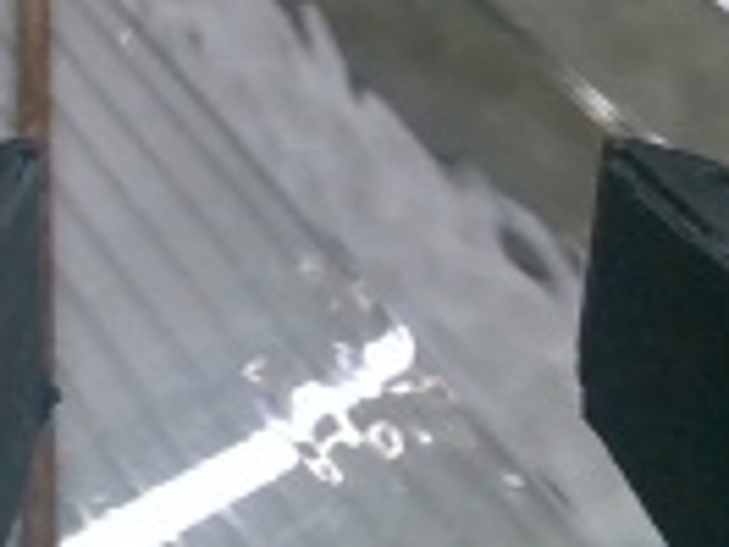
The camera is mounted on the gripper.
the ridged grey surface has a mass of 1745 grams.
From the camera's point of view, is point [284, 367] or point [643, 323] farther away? point [284, 367]
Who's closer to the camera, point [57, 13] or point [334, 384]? point [334, 384]
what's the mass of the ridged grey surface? 1745 grams
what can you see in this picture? there's a shiny grey ridged surface with a bright reflection, a thin brown upright strip on the left, and two dark gripper fingers at the edges.
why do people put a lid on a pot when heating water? it keeps the heat in so the water boils faster.
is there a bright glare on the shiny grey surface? yes, there's a strong white streak of light reflecting off it.
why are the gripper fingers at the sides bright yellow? they're not yellow, they're dark, almost black
